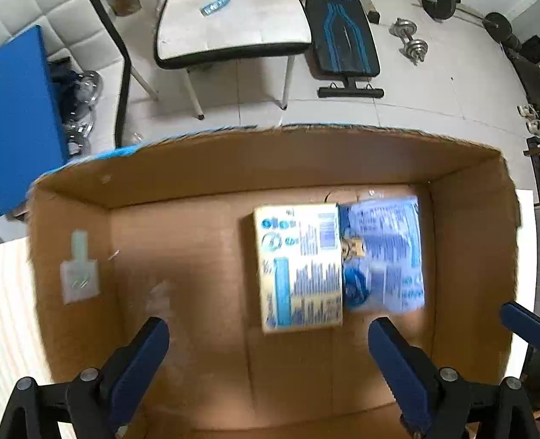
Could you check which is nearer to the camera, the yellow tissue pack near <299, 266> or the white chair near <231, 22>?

The yellow tissue pack.

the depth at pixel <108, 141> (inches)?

20.3 in.

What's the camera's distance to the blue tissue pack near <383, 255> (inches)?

7.7 in.

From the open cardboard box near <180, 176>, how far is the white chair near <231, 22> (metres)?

0.661 m.

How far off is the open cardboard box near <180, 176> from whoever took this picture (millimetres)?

165 mm.

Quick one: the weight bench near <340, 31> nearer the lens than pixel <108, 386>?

No.

